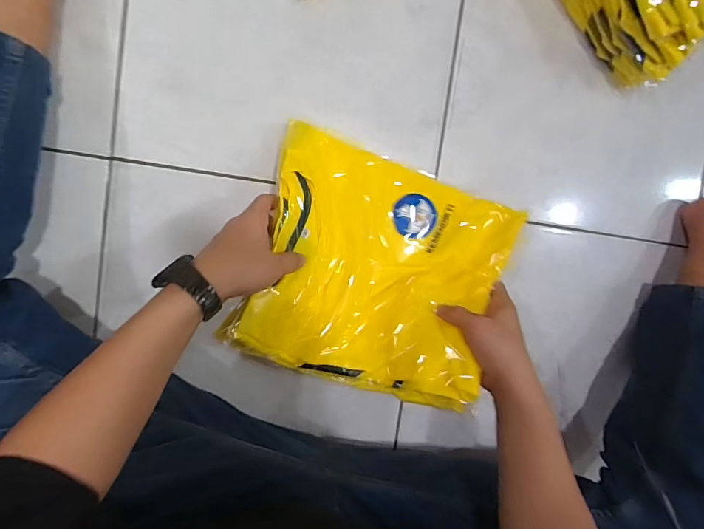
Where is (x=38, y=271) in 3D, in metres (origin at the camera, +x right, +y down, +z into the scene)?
(-0.373, 0.008, 0.501)

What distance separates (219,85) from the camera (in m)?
0.514

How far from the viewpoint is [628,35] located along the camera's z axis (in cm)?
51.6

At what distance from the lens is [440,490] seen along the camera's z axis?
485mm

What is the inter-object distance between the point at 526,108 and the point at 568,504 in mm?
467

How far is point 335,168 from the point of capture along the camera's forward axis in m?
0.511

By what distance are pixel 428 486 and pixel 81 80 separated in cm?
61.8

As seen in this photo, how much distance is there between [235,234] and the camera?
0.414 metres

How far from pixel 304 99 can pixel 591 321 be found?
1.651 feet

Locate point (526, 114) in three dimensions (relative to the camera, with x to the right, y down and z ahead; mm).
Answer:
(235, -202, 576)

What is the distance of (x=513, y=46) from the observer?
21.76 inches

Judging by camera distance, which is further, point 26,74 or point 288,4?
point 288,4

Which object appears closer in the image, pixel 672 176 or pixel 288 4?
pixel 288 4

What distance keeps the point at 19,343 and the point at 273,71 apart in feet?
1.293

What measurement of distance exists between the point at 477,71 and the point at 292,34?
0.788ft

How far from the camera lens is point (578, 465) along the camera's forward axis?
0.649 metres

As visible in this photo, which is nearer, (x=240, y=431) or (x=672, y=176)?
(x=240, y=431)

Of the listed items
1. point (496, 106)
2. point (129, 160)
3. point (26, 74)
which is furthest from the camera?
point (496, 106)

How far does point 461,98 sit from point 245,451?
1.622 ft

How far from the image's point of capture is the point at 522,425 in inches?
16.41

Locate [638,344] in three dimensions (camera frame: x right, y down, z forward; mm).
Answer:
(386, 108, 578)

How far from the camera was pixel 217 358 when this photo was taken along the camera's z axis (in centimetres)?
53.9

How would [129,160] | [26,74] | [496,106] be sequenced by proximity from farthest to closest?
[496,106], [129,160], [26,74]
